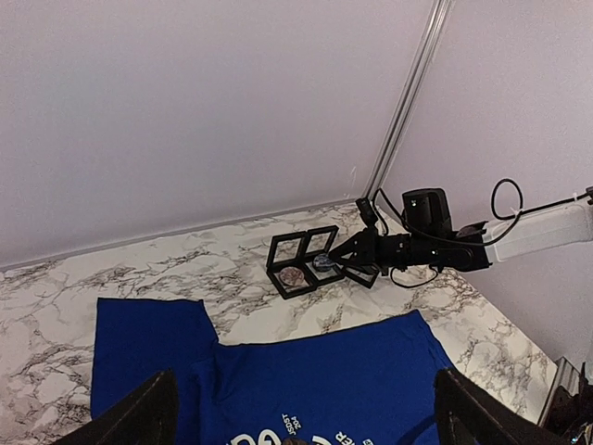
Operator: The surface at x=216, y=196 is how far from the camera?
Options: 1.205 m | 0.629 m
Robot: 0.629 m
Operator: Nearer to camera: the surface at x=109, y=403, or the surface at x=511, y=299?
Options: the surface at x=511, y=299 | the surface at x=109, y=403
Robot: the surface at x=109, y=403
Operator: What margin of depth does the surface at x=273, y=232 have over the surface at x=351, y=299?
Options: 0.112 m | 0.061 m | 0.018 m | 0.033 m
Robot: 0.112 m
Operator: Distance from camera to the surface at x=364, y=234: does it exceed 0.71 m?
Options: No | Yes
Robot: No
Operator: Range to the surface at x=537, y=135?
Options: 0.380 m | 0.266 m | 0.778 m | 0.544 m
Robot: 0.544 m
